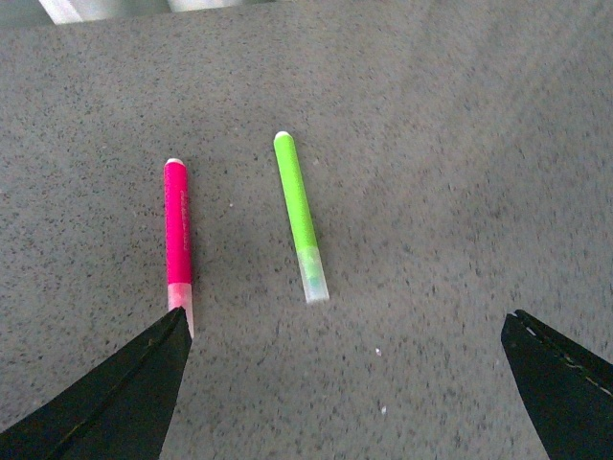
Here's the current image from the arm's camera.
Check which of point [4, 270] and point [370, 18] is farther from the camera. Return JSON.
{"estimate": "point [370, 18]"}
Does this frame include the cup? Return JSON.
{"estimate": false}
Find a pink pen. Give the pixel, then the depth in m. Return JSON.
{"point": [177, 230], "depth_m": 0.259}
